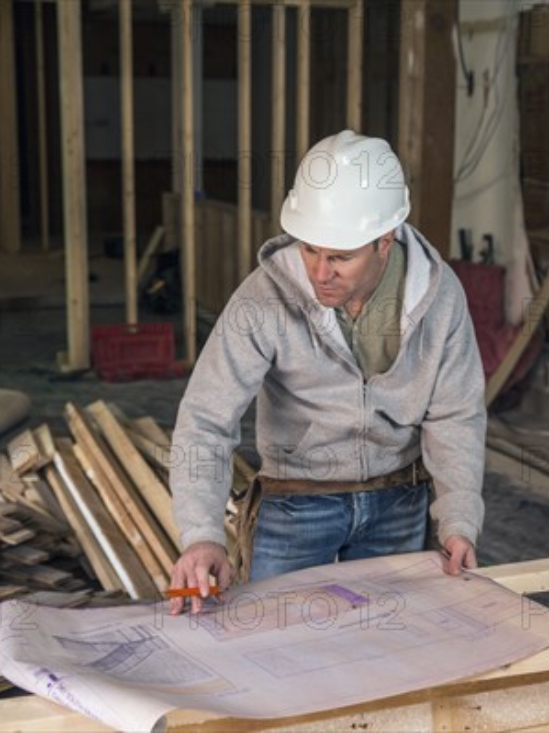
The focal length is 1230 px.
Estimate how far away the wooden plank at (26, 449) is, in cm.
550.2
